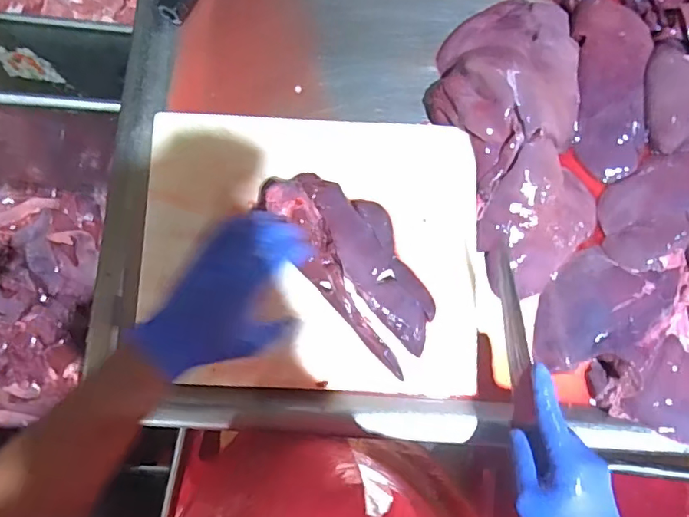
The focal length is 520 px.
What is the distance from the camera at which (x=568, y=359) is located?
22.69 inches

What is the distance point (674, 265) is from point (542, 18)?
1.092 feet

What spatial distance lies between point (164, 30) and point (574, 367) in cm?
61.6

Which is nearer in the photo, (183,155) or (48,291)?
(183,155)

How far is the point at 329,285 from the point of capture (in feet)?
1.86

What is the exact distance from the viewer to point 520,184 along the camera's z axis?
1.907ft

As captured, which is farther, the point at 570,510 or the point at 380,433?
the point at 380,433

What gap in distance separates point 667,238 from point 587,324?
13.4cm

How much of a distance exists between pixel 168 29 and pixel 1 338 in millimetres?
870

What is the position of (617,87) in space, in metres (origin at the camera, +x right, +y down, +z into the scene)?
(0.322, -0.202, 0.613)

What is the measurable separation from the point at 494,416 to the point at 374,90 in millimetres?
411

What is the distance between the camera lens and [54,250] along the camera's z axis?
1.15 metres

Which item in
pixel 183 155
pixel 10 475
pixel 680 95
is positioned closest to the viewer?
pixel 10 475

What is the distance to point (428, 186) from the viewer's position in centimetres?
59.5

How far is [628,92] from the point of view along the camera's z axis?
24.13 inches

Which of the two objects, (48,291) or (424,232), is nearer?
(424,232)

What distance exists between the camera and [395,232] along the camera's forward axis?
1.913ft

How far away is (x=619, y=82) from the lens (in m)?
0.61

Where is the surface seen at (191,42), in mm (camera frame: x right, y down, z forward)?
(-185, -261, 628)

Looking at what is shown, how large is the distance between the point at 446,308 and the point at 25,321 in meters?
0.97

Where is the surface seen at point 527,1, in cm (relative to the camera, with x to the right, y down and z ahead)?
(23.0, -32.2, 65.3)

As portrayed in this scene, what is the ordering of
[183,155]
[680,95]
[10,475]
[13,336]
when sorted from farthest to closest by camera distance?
[13,336]
[680,95]
[183,155]
[10,475]

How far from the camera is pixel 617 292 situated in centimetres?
58.0
